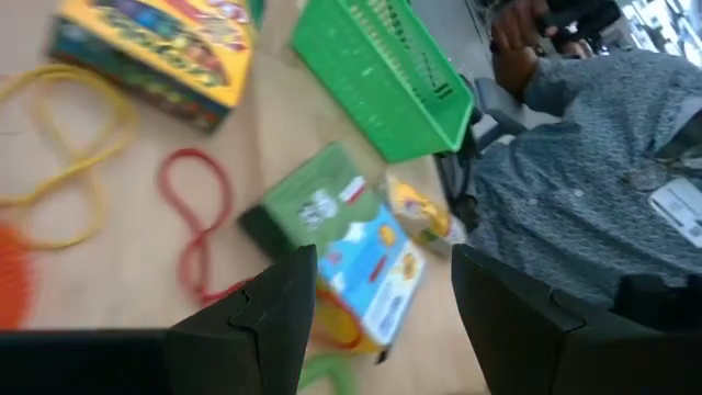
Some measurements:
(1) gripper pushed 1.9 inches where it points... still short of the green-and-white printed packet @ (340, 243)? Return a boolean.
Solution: true
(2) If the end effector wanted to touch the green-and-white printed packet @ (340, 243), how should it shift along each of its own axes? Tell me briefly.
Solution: It's 0.017 metres left, 0.027 metres down and 0.066 metres forward.
